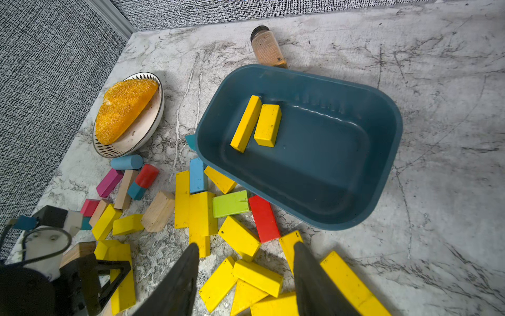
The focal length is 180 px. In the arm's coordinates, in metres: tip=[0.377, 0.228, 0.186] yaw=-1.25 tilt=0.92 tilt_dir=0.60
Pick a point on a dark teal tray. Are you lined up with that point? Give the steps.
Dark teal tray: at (321, 174)
Where the gripper would land if lowered vertically: (287, 244)
Gap right in the picture ≈ 0.056 m
Gap up in the picture ≈ 0.085 m
Picture right, in the arm's axes = (cos(yaw), sin(yaw)) = (cos(-1.25), sin(-1.25)) = (0.315, -0.949)
Picture up, in the arm's axes = (-sin(yaw), cos(yaw)) = (0.949, 0.315)
Move = gap right · picture right + gap up · picture up = 0.056 · (0.315, -0.949) + 0.085 · (0.949, 0.315) = (0.098, -0.026) m
Target = tip + move = (0.377, 0.228) + (0.098, -0.026) = (0.475, 0.202) m
Distance to move = √(0.098² + (-0.026)²) = 0.101 m
Lined up (within 0.02 m)? 0.101 ≥ 0.02, so no
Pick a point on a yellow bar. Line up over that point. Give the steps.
Yellow bar: at (251, 113)
Where the gripper would land if lowered vertically: (287, 244)
Gap right in the picture ≈ -0.040 m
Gap up in the picture ≈ 0.182 m
Picture right, in the arm's axes = (cos(yaw), sin(yaw)) = (cos(-1.25), sin(-1.25)) = (0.315, -0.949)
Picture up, in the arm's axes = (-sin(yaw), cos(yaw)) = (0.949, 0.315)
Move = gap right · picture right + gap up · picture up = -0.040 · (0.315, -0.949) + 0.182 · (0.949, 0.315) = (0.160, 0.095) m
Target = tip + move = (0.377, 0.228) + (0.160, 0.095) = (0.537, 0.323) m
Distance to move = √(0.160² + 0.095²) = 0.186 m
Already lined up (within 0.02 m)? 0.186 ≥ 0.02, so no
